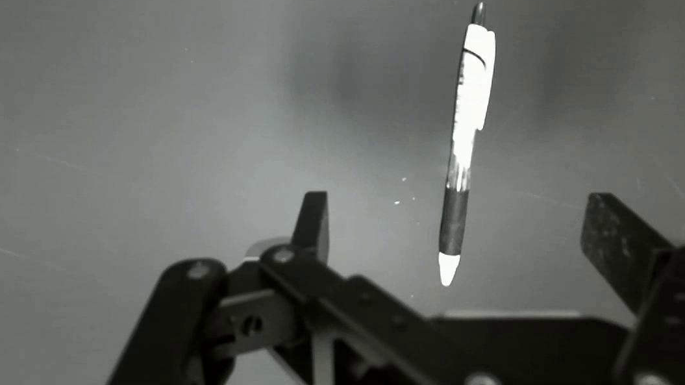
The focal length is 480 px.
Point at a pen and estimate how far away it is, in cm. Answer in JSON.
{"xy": [475, 72], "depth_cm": 21.7}
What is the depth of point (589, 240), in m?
0.16
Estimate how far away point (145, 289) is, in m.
0.26
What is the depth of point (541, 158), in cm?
23.3
